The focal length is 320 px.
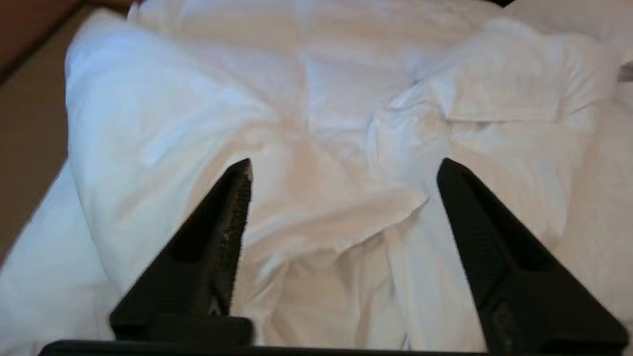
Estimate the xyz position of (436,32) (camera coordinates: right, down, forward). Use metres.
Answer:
(0.427, -0.548, 1.163)

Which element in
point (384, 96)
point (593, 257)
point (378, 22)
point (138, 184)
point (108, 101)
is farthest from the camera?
point (378, 22)

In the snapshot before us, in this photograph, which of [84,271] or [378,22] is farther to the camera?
[378,22]

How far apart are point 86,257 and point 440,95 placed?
660mm

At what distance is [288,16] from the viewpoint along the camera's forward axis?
96.8cm

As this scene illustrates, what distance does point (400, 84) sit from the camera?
0.785 meters

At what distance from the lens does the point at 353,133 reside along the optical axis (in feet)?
1.990

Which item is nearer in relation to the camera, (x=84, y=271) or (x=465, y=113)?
(x=84, y=271)

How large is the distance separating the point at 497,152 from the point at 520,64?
0.323m

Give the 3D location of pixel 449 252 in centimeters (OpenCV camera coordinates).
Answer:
(15.6, 8.3, 38.4)

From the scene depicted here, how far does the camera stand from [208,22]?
81.0cm

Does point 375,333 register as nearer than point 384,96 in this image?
Yes

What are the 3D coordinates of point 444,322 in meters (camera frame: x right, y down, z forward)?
(0.135, 0.148, 0.342)

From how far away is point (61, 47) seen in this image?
5.059 ft

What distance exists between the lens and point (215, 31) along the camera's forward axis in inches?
30.87

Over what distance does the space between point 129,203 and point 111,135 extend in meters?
0.120

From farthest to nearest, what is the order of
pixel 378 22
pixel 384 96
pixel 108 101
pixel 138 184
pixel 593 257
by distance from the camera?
pixel 378 22
pixel 384 96
pixel 593 257
pixel 108 101
pixel 138 184

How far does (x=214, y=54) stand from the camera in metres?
0.701

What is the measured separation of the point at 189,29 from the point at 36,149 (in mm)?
840

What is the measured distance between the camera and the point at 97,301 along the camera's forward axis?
35.2 centimetres

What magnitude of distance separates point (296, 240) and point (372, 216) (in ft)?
0.381

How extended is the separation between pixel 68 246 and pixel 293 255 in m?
0.283

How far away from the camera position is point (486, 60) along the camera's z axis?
748 mm
